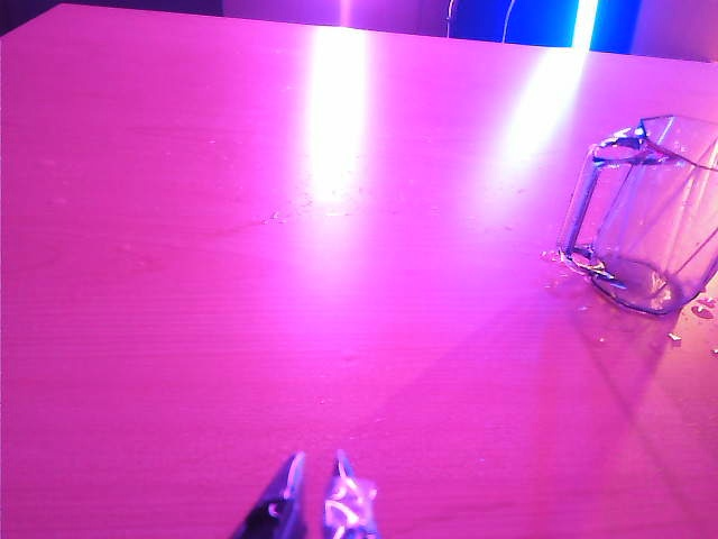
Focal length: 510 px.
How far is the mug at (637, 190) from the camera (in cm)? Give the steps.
Actual size ≈ 11.6 cm
Edges: (637, 122), (637, 310)
Apparent size = 310 - 122 = 188 px
Distance from the camera = focal length * actual size / apparent size = 510 * 11.6 / 188 = 31.5 cm
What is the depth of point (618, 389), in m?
0.277
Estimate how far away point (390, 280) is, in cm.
33.0
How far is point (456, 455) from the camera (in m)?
0.235
